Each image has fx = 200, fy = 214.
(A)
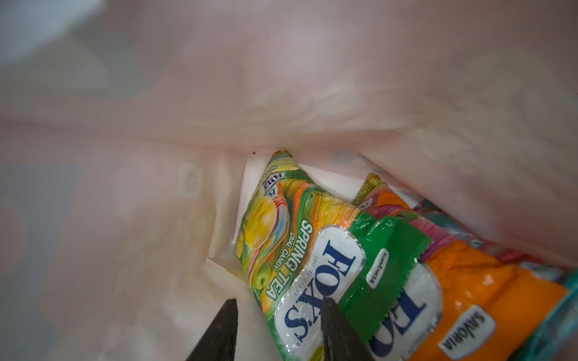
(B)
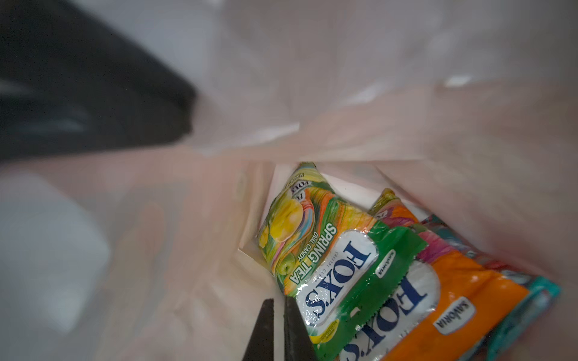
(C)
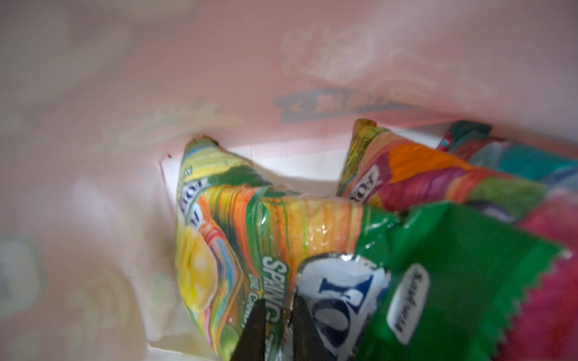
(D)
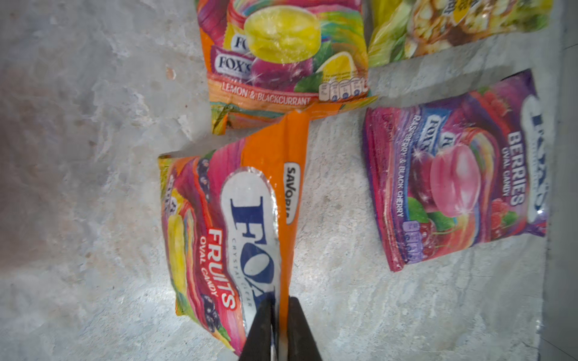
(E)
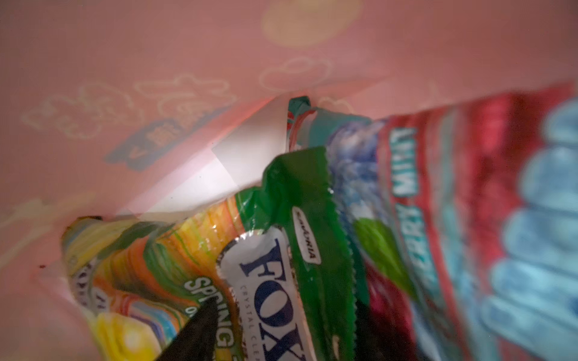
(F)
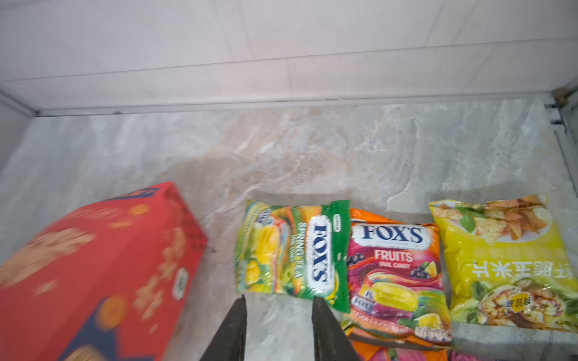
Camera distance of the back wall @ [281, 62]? 0.359 m.
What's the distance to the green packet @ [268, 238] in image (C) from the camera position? 0.089 m.
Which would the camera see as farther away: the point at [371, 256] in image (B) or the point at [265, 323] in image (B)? The point at [371, 256] in image (B).
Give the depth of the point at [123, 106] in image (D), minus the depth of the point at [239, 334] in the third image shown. 0.065 m.
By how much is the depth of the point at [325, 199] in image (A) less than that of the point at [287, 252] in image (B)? 0.053 m.
